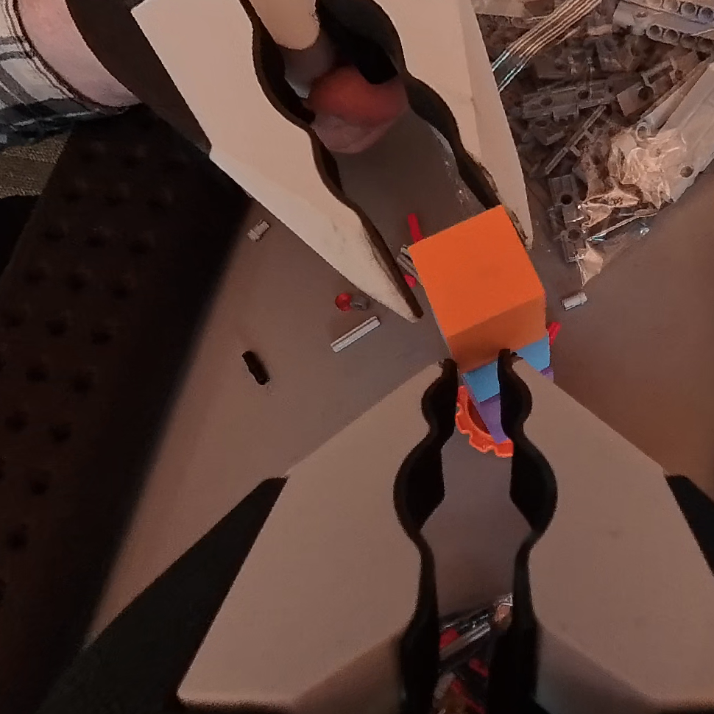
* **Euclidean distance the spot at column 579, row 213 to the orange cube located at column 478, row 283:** 140 millimeters
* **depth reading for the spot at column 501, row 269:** 134 millimeters
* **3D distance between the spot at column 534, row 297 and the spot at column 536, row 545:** 69 millimeters
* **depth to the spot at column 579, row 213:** 248 millimeters
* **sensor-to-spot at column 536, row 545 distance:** 76 millimeters
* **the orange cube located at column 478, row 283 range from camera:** 134 millimeters
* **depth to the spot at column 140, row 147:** 315 millimeters
